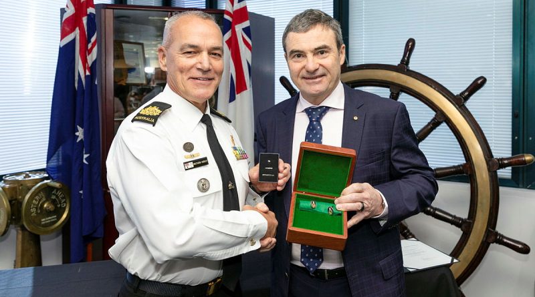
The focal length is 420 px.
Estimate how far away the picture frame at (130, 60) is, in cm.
315.2
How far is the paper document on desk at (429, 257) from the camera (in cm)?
198.7
